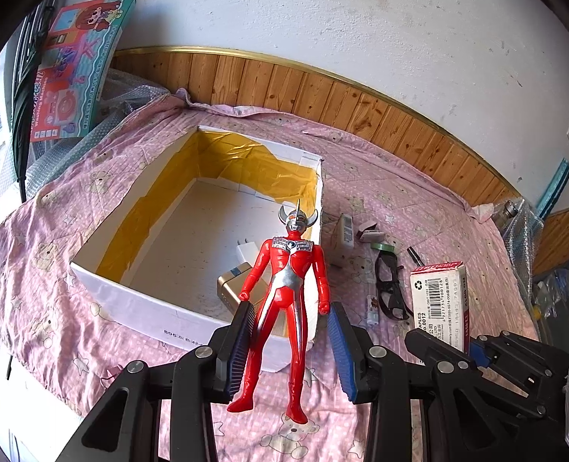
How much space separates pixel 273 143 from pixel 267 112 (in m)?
0.377

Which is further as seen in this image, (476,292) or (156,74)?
(156,74)

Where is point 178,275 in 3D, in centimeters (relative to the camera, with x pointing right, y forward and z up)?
(-14.7, 29.5, -5.9)

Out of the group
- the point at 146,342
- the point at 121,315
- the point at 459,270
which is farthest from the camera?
the point at 146,342

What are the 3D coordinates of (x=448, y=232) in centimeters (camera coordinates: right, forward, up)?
(49.0, 57.8, 0.3)

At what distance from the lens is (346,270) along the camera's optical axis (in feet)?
1.248

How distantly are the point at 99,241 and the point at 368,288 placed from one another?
38.0cm

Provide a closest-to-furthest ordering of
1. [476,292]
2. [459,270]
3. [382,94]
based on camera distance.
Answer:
[459,270]
[476,292]
[382,94]

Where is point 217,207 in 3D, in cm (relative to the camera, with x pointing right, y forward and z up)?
(-11.8, 40.0, 4.1)

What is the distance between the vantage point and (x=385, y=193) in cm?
60.6

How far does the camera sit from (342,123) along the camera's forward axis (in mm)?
681

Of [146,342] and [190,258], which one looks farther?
[190,258]

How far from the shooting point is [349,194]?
21.09 inches

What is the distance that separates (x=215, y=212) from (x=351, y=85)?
0.553 metres

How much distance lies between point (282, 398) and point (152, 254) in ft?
0.858

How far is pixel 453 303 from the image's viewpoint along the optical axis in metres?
0.106

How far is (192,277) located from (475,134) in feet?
3.124

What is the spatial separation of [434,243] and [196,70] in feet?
2.895

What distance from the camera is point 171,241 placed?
1.078ft

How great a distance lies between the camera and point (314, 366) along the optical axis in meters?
0.256

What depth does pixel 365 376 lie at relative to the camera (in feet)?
0.214

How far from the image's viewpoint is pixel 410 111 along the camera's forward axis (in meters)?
0.600

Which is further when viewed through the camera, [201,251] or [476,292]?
[476,292]
